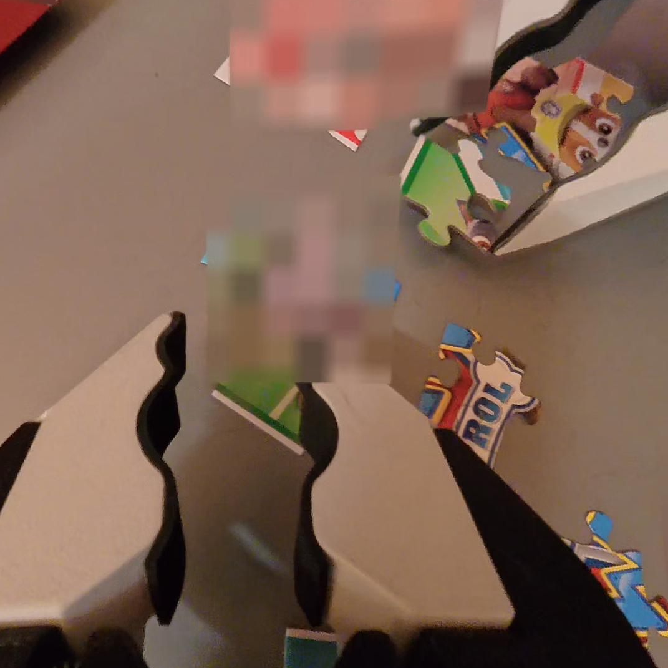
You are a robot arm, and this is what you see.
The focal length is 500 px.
Estimate the distance between the camera and the spot at (561,502). I need it in inches. Number only.
7.3
Note to self: check how much farther the spot at (524,90) is from the camera than the spot at (130,629). I need it in inches. Number only.
7.8
what depth is the spot at (223,522) at
I need it in inches. Number only.
5.8
Which one is deeper in the image, the spot at (56,214) or the spot at (348,453)?
spot at (56,214)
I need to know if the spot at (367,486) is closer than 5 inches to the camera. Yes or no?
Yes
Not the pixel distance, the real one: how far is the spot at (367,486) from the spot at (524,90)? I need it in inches. Number only.
9.3
